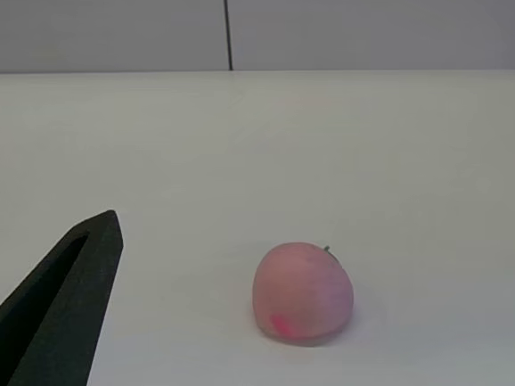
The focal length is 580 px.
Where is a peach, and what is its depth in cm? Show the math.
Position in the image: (302, 291)
Edge pixels: (302, 242), (302, 345)
Apparent size = 345 - 242 = 103 px
Real size ≈ 6.3 cm
Distance from the camera = focal length * real size / apparent size = 580 * 6.3 / 103 = 35.5 cm
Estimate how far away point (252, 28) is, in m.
0.652
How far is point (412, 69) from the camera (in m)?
0.681
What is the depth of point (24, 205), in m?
0.484
